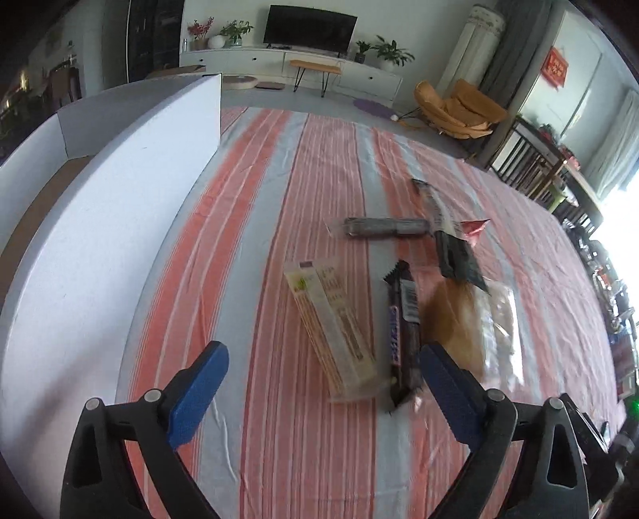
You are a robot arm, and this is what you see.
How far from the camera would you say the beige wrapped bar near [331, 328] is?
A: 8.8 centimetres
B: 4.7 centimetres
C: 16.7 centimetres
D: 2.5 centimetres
C
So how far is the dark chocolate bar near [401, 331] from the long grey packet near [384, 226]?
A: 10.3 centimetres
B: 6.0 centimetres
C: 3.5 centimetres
A
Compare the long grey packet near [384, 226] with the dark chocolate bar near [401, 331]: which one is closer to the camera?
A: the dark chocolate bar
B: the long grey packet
A
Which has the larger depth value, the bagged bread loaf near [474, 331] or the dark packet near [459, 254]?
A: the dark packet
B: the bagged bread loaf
A
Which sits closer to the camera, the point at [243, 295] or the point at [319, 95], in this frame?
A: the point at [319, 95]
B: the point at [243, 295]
B
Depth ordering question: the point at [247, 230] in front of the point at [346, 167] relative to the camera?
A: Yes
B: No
A
